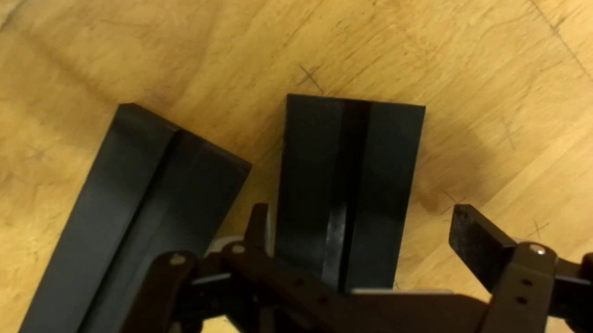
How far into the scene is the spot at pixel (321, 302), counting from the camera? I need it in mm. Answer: The spot at pixel (321, 302) sits about 85 millimetres away.
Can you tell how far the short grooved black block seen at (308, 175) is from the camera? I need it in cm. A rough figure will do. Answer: 16 centimetres.
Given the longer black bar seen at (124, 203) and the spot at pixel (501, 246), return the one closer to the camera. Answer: That's the spot at pixel (501, 246).
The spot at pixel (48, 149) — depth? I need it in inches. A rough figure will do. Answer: That's 6 inches.
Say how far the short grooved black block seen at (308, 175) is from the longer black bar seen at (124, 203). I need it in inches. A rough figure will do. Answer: Around 3 inches, point to point.
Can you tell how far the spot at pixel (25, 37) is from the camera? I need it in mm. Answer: Around 151 millimetres.
